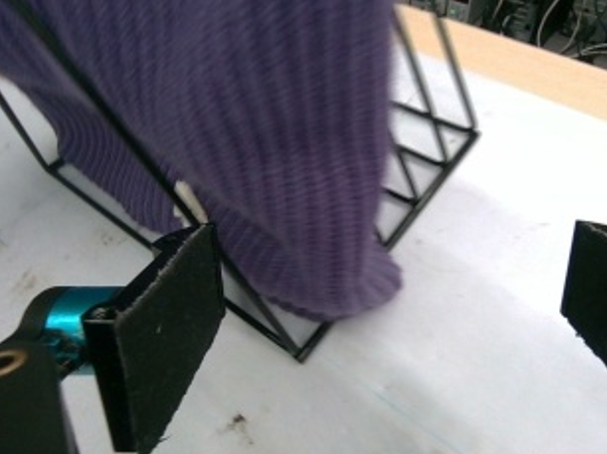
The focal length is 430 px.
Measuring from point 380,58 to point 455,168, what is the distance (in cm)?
14.3

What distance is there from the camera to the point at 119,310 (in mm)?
67

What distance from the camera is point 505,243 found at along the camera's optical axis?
0.639 feet

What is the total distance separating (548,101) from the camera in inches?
9.79

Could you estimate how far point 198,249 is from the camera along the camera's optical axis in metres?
0.09

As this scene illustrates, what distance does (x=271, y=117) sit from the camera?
0.11m

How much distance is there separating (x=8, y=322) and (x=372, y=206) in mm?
177

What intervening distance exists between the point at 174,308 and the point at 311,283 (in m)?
0.08

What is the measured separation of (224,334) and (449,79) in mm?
209

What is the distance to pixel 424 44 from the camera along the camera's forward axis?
30.1 centimetres

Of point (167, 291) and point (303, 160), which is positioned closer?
point (167, 291)

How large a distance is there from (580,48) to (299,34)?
1572mm

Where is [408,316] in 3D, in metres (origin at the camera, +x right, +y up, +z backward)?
(0.045, -0.038, -0.180)

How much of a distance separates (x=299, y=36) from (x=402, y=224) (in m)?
0.13

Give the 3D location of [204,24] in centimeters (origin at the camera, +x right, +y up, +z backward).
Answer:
(-2.2, 4.5, -9.9)

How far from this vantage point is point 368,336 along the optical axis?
178mm

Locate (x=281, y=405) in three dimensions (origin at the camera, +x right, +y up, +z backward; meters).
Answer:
(-0.008, -0.069, -0.166)

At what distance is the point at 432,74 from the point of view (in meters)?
0.28

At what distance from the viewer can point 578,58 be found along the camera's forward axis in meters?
1.26

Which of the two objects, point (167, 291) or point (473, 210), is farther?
point (473, 210)

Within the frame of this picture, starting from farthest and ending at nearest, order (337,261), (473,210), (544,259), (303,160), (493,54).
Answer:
(493,54) → (473,210) → (544,259) → (337,261) → (303,160)

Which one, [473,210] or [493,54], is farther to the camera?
[493,54]

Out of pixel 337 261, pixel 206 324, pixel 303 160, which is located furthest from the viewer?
pixel 337 261
